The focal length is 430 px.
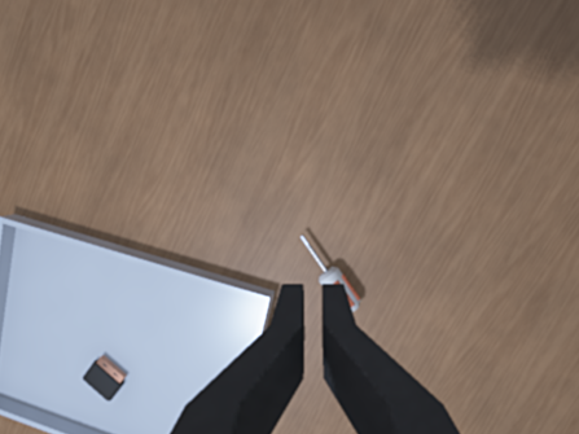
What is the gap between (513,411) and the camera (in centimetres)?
36.6

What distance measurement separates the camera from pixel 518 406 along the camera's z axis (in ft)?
1.196

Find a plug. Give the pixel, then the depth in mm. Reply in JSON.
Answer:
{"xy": [105, 377], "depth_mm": 436}

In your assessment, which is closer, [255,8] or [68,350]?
[255,8]

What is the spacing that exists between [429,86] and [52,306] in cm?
41.8

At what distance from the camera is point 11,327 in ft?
1.519

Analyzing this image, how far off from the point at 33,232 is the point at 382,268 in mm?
345

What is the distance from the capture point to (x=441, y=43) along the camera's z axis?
1.117 feet

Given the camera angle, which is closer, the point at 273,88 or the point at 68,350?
the point at 273,88

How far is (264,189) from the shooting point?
0.388m

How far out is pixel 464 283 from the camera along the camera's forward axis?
361 millimetres

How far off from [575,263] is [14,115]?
527mm

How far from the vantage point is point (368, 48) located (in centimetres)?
35.3

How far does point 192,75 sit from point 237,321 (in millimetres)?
229

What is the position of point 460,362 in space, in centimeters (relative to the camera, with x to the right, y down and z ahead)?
(14.9, 12.6, 37.0)

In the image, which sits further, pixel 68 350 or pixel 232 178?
pixel 68 350

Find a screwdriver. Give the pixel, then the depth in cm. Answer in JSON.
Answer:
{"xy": [334, 277], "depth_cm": 36.5}

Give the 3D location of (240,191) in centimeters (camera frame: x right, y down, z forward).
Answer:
(-4.4, -2.4, 39.3)

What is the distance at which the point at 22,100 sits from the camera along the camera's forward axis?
0.429 m

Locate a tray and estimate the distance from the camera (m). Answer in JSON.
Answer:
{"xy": [112, 318], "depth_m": 0.436}
